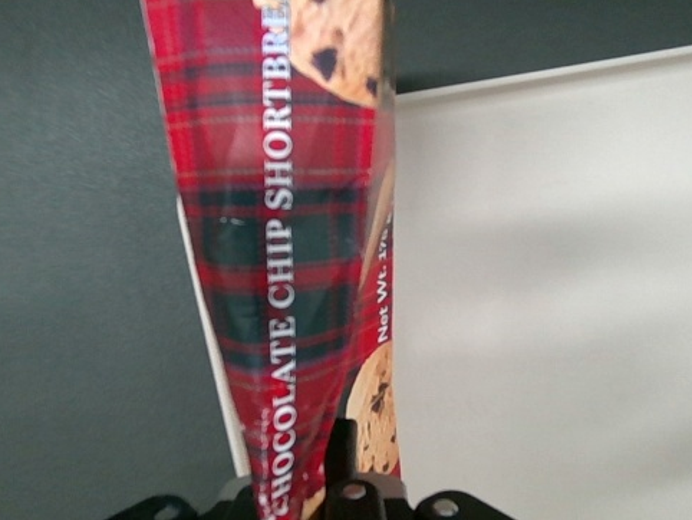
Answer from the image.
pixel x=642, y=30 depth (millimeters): 239
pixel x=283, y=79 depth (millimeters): 92
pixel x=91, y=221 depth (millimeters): 238
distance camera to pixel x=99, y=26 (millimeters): 229
